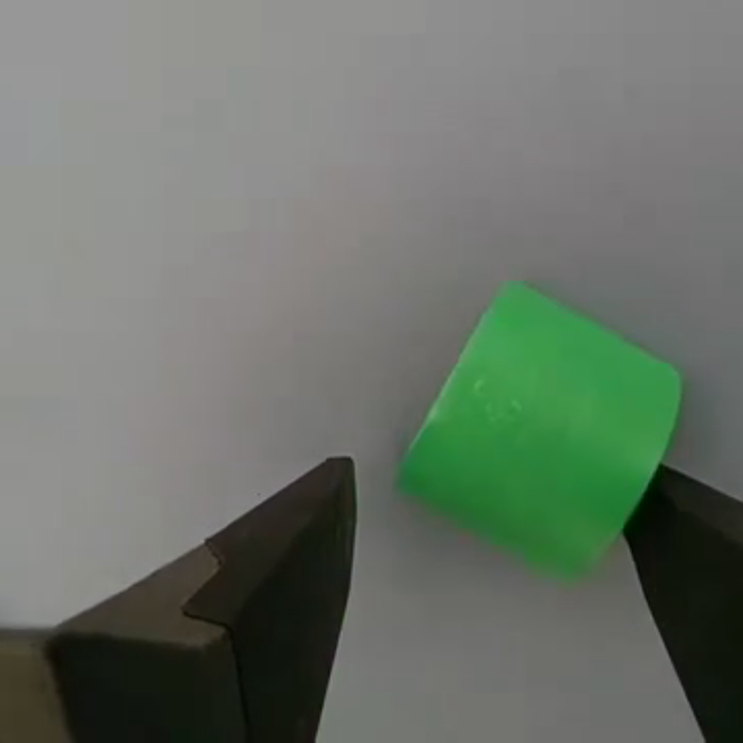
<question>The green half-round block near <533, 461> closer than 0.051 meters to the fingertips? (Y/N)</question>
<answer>Y</answer>
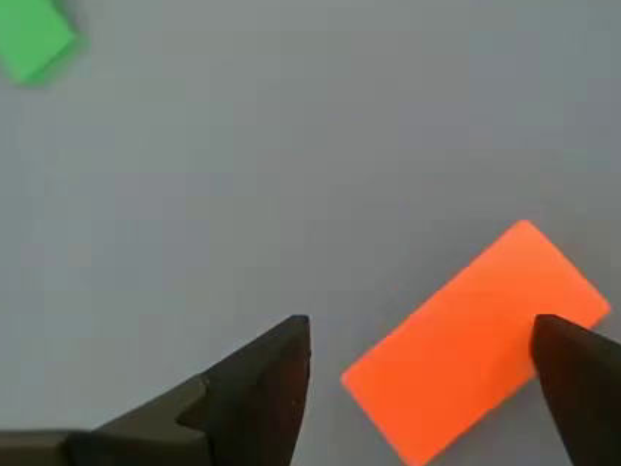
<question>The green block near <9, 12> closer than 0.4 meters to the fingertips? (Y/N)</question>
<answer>Y</answer>
